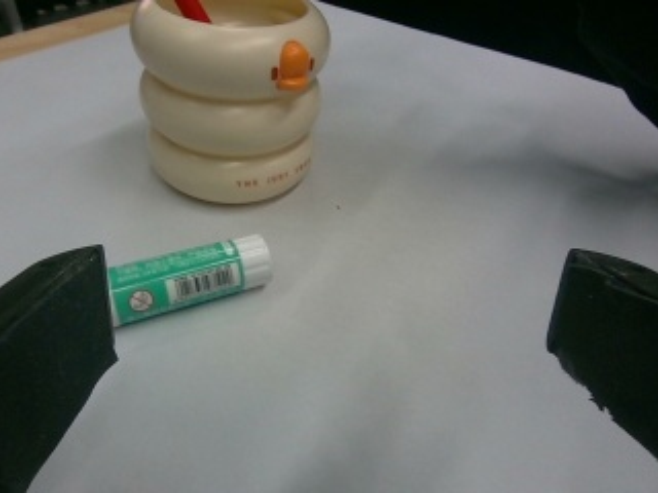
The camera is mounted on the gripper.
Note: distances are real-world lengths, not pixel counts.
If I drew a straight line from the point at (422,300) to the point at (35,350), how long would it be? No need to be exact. roughly 0.19 m
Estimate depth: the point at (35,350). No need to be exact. roughly 0.06 m
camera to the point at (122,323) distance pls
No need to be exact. roughly 0.18 m
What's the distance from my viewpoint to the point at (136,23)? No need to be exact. roughly 0.21 m
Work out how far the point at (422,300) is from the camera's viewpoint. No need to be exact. roughly 0.23 m
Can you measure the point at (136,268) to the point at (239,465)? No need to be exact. roughly 0.09 m
